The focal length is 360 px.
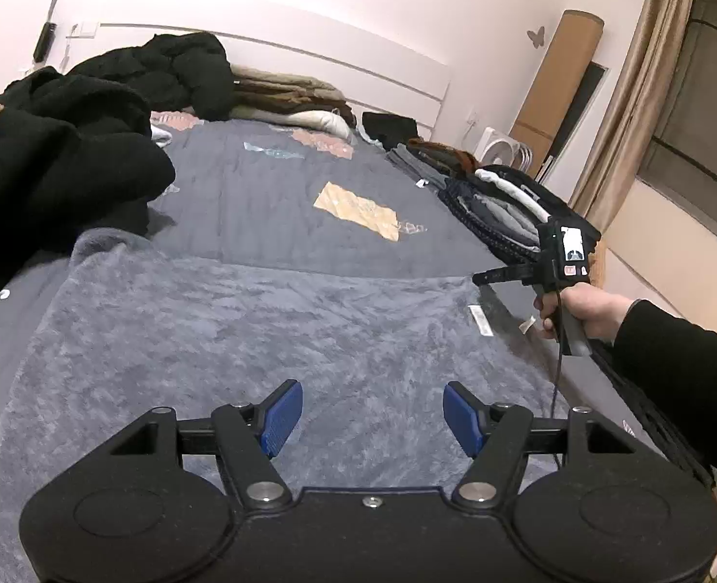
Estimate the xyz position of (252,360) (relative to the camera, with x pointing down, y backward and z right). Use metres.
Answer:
(0.063, -0.318, -0.097)

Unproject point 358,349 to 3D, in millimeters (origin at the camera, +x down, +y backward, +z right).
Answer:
(62, -388, 0)

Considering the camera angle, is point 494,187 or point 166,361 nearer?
point 166,361

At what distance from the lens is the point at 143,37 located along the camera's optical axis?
1.015 metres

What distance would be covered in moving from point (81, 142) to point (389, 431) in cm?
45.6

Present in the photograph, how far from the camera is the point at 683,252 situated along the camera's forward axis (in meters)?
1.104

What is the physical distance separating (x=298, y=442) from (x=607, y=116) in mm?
1919

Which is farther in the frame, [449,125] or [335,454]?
[449,125]

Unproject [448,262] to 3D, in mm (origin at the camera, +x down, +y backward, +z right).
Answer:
(-58, -713, 181)

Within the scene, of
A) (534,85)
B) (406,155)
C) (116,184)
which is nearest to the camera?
(116,184)

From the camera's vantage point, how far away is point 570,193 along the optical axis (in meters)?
1.614

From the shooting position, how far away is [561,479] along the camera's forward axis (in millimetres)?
58

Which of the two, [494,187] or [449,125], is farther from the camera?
[449,125]

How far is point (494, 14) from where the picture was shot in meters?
1.476

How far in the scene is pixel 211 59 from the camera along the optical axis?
973 mm

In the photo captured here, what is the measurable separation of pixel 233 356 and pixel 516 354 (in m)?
0.394

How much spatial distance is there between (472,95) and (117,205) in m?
1.956

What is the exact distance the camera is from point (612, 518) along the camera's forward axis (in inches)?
1.71

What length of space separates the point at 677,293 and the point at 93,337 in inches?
72.26

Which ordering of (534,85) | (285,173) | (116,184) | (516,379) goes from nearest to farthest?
1. (116,184)
2. (516,379)
3. (285,173)
4. (534,85)

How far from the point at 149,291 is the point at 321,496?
344 mm

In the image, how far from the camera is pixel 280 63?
1.319 m

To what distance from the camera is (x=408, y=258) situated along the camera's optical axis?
0.665 m
